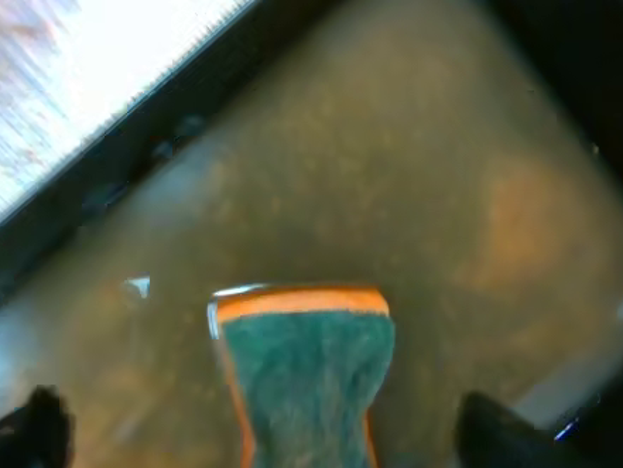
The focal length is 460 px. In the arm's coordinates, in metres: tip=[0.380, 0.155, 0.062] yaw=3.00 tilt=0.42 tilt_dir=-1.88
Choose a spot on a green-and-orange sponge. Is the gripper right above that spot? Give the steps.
Green-and-orange sponge: pixel (304, 382)
Spot straight below the gripper: (249, 369)
Error right in the picture ~ 0.016 m
Error up in the picture ~ -0.004 m
Picture right, in the arm's axes = (cos(yaw), sin(yaw)) = (cos(3.00), sin(3.00)) = (-0.990, 0.141)
Picture up, in the arm's axes = (-sin(yaw), cos(yaw)) = (-0.141, -0.990)
Move = error right * picture right + error up * picture up = 0.016 * (-0.990, 0.141) + (-0.004) * (-0.141, -0.990) = (-0.015, 0.006) m
Target = tip + move = (0.380, 0.155) + (-0.015, 0.006) = (0.365, 0.161) m
Distance to move = sqrt((-0.015)**2 + 0.006**2) = 0.016 m
Lined up (within 0.02 m)? 0.016 < 0.02, so yes
